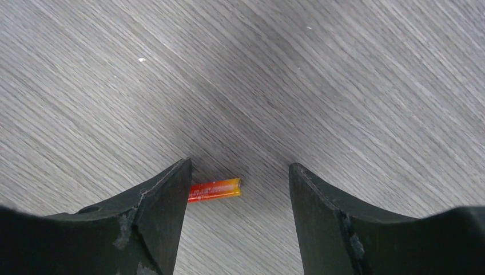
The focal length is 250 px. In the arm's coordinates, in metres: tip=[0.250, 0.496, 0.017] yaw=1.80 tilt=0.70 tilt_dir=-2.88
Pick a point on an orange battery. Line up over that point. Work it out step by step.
Orange battery: at (219, 189)
Spot straight below the gripper: (239, 165)
Gap right in the picture: about -0.011 m
Gap up in the picture: about -0.014 m
Picture right, in the arm's axes = (cos(yaw), sin(yaw)) = (cos(1.80), sin(1.80)) = (-0.227, 0.974)
Picture up, in the arm's axes = (-sin(yaw), cos(yaw)) = (-0.974, -0.227)
Move = gap right * picture right + gap up * picture up = -0.011 * (-0.227, 0.974) + (-0.014) * (-0.974, -0.227) = (0.016, -0.008) m
New position = tip + move = (0.250, 0.496) + (0.016, -0.008) = (0.266, 0.488) m
Length of the move = sqrt(0.016^2 + (-0.008)^2) = 0.018 m
Lined up before moving (within 0.02 m)? 0.018 < 0.02, so yes
